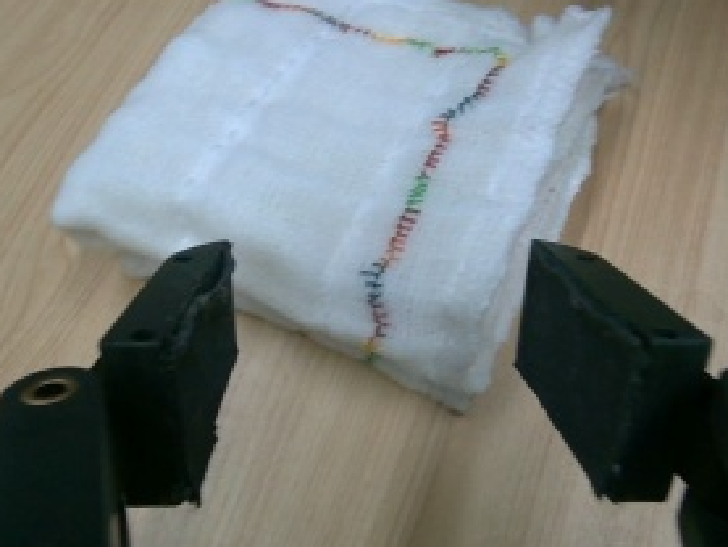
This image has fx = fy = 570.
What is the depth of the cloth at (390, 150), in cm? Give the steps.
Real size ≈ 13.4 cm
Opposite edges: (164, 56), (562, 222)
Size in the image = √((562 - 164)² + (222 - 56)²) = 431 px
Depth = focal length · real size / size in the image = 570 · 13.4 / 431 = 17.7 cm
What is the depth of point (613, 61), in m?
0.198
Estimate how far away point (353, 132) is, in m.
0.166
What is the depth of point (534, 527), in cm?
14.0
